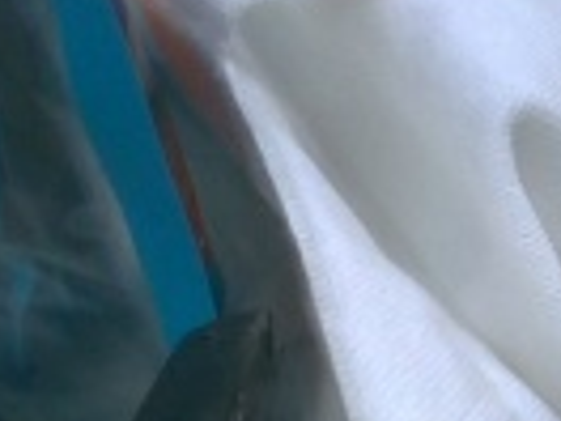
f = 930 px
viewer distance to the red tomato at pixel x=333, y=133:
Not in the image.
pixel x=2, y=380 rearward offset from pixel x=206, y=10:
7 cm.
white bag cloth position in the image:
x=473, y=236
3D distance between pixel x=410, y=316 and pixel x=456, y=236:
2 cm.
